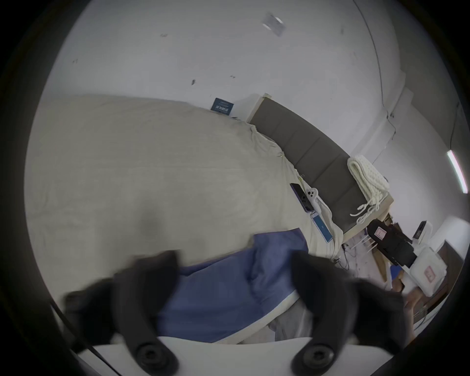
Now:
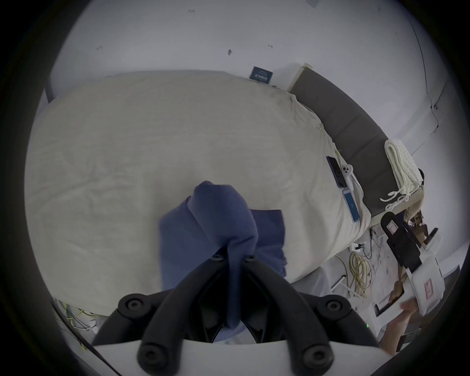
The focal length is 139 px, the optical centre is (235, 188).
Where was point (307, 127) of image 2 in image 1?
[268, 157]
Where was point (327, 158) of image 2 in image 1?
[291, 185]
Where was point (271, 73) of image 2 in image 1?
[232, 105]
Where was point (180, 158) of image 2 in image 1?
[134, 195]
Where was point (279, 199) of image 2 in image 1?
[247, 234]
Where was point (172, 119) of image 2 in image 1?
[129, 149]
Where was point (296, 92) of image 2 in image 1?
[255, 122]
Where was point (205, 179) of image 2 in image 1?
[161, 219]
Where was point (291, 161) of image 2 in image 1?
[255, 193]
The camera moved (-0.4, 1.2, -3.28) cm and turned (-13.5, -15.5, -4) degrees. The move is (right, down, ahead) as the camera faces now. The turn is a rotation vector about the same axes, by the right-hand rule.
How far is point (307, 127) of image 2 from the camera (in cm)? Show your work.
Match in image 1: (268, 157)
Lens distortion: too large to triangulate
Depth by eye ≈ 62.8 cm
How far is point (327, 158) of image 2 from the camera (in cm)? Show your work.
Match in image 1: (291, 185)
Lens distortion: too large to triangulate
Depth by eye ≈ 55.1 cm
